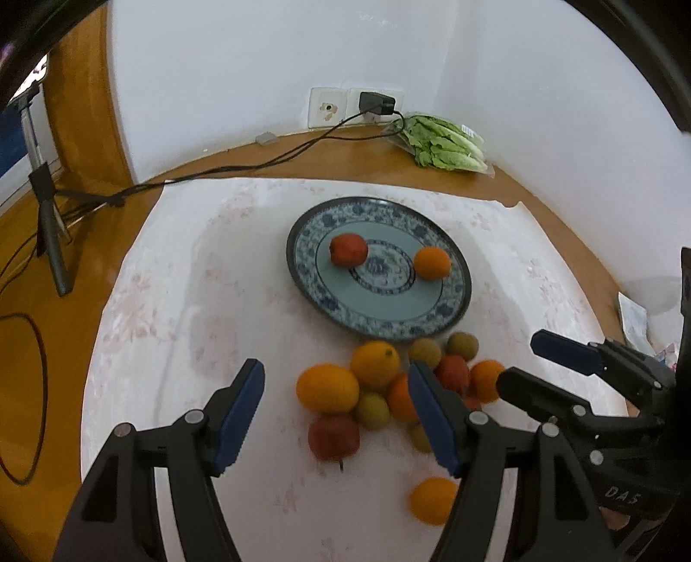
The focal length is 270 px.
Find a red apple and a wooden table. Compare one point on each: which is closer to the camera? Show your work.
Red apple: at (347, 250), depth ≈ 21.4 cm
Wooden table: at (535, 205), depth ≈ 44.8 cm
Comparison: 21.4 < 44.8
Closer to the camera: red apple
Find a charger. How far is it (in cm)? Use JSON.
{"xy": [377, 103], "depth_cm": 41.2}
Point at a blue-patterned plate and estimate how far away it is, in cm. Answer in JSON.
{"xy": [391, 326], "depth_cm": 20.2}
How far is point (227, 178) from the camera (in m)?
0.31
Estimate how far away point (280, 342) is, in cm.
18.9
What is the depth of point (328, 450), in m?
0.13
